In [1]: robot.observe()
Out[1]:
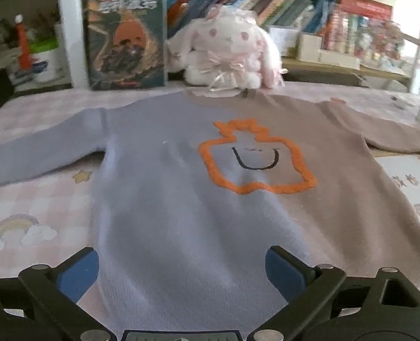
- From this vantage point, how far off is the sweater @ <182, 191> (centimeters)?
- 32.1 cm.
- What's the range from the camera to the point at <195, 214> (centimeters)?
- 29.5 cm.
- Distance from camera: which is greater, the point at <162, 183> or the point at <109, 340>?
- The point at <162, 183>.
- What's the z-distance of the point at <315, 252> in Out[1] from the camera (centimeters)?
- 26.0 cm.
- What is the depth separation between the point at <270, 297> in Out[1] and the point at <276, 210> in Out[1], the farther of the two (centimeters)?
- 7.7 cm.
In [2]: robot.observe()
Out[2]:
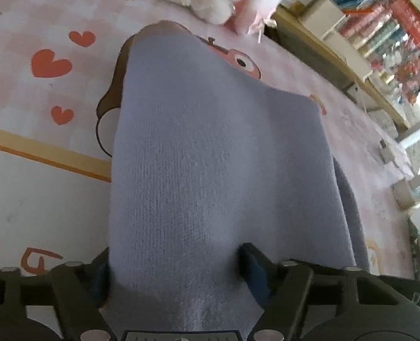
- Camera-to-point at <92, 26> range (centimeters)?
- 23.7 cm.
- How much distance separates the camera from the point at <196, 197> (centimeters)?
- 13.3 cm.
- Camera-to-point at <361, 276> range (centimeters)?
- 8.6 cm.
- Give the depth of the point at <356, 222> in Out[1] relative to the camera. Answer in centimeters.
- 29.6 cm.
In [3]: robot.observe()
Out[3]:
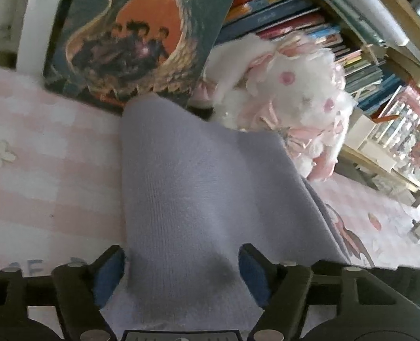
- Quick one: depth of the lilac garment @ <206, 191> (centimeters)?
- 19.9 cm.
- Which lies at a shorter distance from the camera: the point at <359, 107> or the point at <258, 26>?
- The point at <258, 26>.
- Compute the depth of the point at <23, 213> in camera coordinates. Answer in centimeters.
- 17.9 cm.
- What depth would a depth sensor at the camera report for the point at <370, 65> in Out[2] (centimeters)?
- 51.0 cm.
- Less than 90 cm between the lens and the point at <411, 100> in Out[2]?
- Yes.
